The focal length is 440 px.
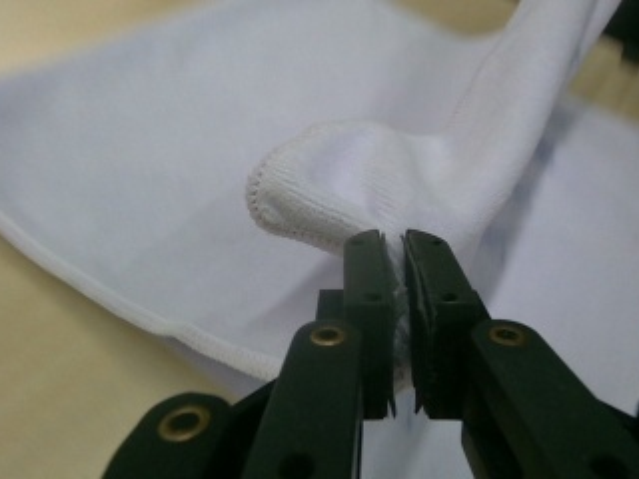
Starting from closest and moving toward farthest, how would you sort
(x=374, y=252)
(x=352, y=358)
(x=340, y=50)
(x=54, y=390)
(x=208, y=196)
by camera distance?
1. (x=352, y=358)
2. (x=374, y=252)
3. (x=54, y=390)
4. (x=208, y=196)
5. (x=340, y=50)

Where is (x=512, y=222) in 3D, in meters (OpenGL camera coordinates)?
(0.123, 0.011, -0.268)

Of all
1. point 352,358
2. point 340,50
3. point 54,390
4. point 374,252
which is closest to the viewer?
point 352,358

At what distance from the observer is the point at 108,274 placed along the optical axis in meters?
0.209

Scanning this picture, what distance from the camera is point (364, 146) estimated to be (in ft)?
0.425

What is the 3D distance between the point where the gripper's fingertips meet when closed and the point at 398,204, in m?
0.020

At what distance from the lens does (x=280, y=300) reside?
0.686 feet

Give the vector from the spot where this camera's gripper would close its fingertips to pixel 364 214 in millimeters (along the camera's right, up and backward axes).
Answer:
(-6, 14, -3)

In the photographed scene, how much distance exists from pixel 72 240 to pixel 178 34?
0.178 meters

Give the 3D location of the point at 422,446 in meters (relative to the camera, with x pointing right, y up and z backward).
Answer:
(0.044, -0.089, -0.182)

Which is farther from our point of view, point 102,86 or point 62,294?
point 102,86

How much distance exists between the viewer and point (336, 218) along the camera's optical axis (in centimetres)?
11.3

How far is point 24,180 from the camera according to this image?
0.755 ft

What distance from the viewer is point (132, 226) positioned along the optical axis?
0.226 metres

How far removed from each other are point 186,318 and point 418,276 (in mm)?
144

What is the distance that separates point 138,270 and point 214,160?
0.265 ft

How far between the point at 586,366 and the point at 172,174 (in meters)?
0.246

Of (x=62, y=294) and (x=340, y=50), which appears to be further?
(x=340, y=50)

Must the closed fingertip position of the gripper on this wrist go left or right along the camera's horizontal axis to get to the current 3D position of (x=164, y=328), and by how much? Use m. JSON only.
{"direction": "left", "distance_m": 0.082}

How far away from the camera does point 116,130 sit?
0.259 m

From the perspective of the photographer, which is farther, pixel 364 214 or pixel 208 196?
pixel 208 196

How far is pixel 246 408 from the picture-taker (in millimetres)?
63

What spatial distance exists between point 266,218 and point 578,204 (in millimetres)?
255

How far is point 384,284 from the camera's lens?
0.082 m

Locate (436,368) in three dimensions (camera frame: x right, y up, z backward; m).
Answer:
(0.021, -0.023, -0.076)

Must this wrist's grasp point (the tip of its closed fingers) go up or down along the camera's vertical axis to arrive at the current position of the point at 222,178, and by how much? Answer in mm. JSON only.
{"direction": "up", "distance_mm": 42}

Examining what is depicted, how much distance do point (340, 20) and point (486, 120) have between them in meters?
0.252
